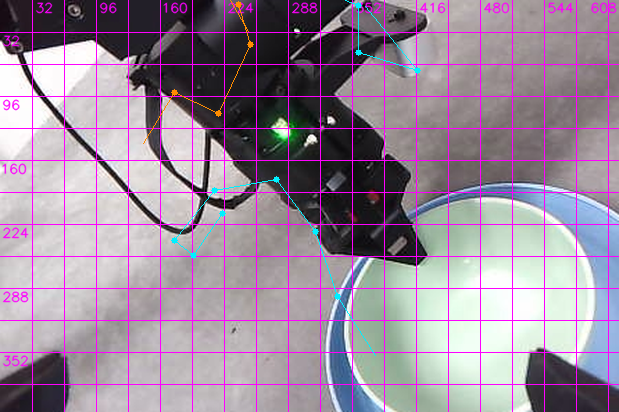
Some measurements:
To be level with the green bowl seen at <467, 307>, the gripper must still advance 9 in.
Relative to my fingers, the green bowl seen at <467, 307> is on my right.
